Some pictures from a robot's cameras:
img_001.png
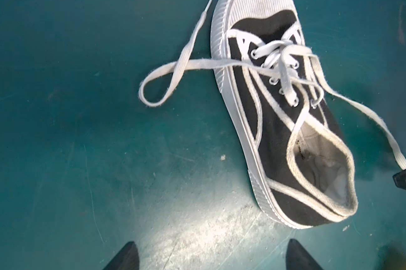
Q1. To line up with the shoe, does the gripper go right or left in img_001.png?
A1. Right.

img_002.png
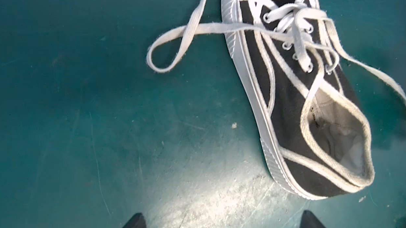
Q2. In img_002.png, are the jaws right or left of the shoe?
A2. Left.

